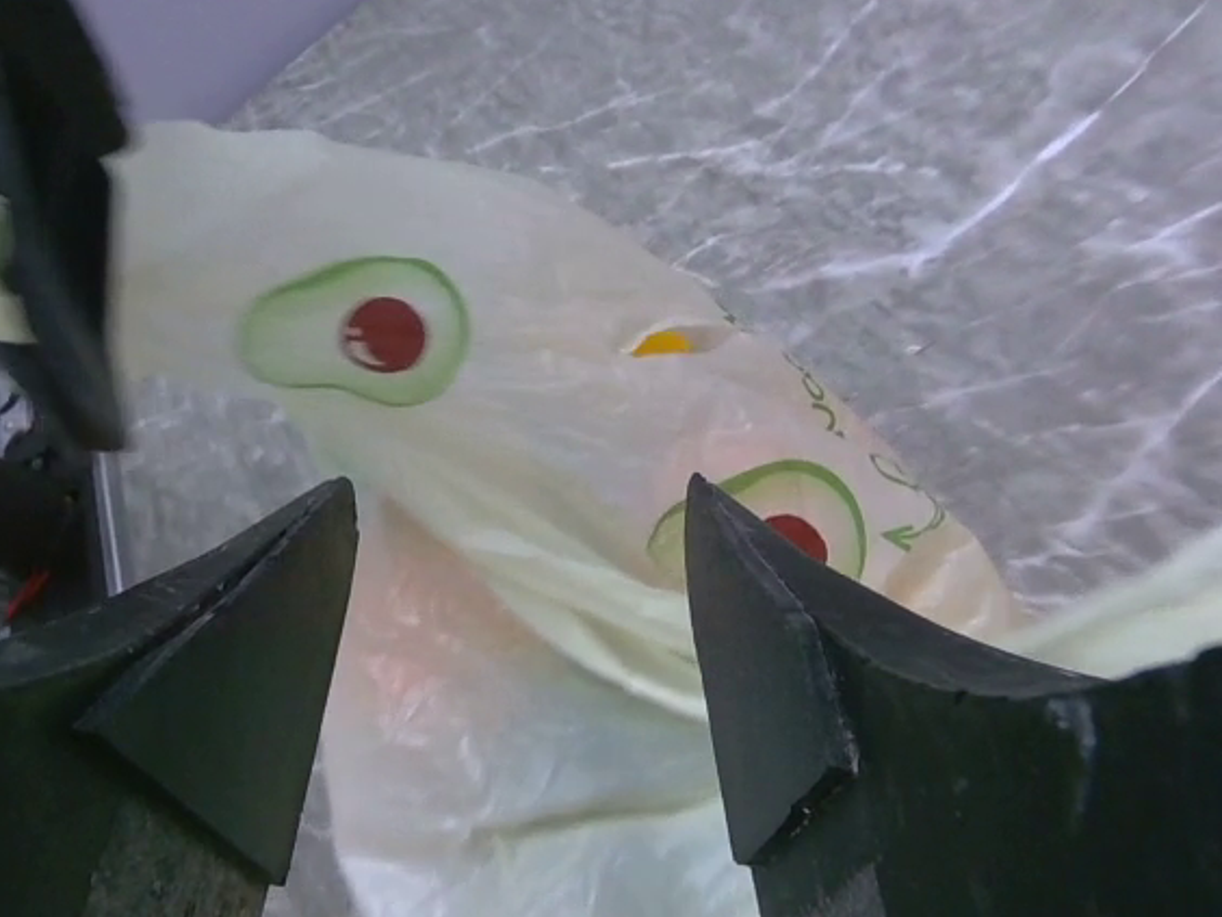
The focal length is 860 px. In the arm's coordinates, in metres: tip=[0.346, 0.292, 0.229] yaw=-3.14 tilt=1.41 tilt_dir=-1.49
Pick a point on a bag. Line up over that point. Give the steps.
Bag: pixel (516, 380)
Spot straight below the gripper: (781, 700)
Gap right in the picture ≈ -0.030 m
Gap up in the picture ≈ 0.061 m
Picture right, in the arm's axes = (cos(yaw), sin(yaw)) = (cos(-3.14), sin(-3.14)) = (-1.000, -0.002)
Picture up, in the arm's axes = (-sin(yaw), cos(yaw)) = (0.002, -1.000)
Move = gap right × picture right + gap up × picture up = -0.030 × (-1.000, -0.002) + 0.061 × (0.002, -1.000) = (0.030, -0.061) m
New position = tip + move = (0.346, 0.292) + (0.030, -0.061) = (0.376, 0.231) m
Distance to move = √(0.030² + (-0.061)²) = 0.068 m
Lined up to begin with (within 0.02 m)? 0.068 ≥ 0.02, so no
